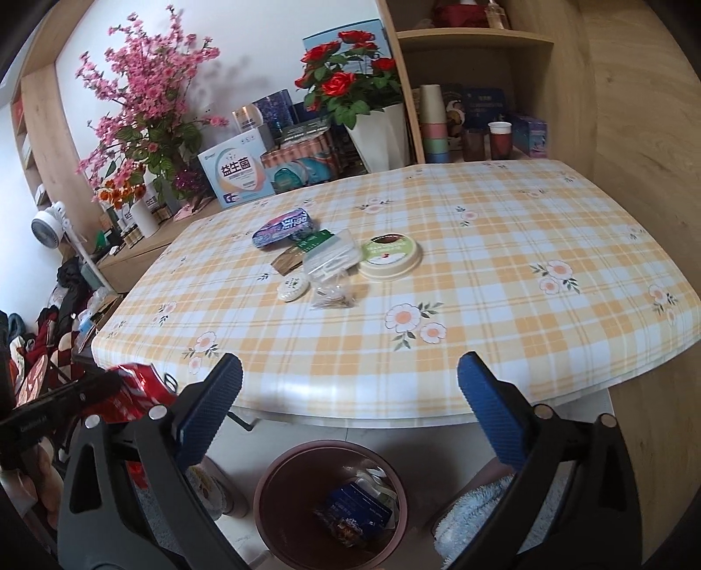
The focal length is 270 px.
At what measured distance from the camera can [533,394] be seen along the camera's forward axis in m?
0.18

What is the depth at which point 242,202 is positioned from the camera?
0.88 meters

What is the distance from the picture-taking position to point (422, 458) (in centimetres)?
55.2

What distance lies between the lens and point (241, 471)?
0.60m

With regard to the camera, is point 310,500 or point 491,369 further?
point 310,500

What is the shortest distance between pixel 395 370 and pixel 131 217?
1776 millimetres

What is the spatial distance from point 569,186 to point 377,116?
1.557 ft

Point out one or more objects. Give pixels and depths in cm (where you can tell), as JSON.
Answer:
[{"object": "small white disc", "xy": [292, 289], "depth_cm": 34.6}, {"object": "small fan", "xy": [47, 223]}, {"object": "brown trash bin", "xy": [280, 473], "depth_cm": 38.5}, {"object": "small clear packet", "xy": [334, 296]}, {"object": "purple snack bag", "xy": [285, 228], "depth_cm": 47.5}, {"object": "round green-topped lid", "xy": [389, 257], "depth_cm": 33.8}]

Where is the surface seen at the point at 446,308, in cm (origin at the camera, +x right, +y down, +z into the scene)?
(10.1, 3.0, 27.5)

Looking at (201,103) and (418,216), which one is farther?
(201,103)

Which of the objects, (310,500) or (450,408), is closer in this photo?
(450,408)

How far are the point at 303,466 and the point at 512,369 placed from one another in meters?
0.42

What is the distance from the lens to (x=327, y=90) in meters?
0.49

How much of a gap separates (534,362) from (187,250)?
749mm

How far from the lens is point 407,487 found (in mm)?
505

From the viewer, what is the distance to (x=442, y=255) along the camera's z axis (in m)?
0.34

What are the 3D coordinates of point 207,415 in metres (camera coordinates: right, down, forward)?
(-0.049, 0.046, 0.075)

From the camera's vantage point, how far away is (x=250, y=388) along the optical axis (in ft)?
0.86
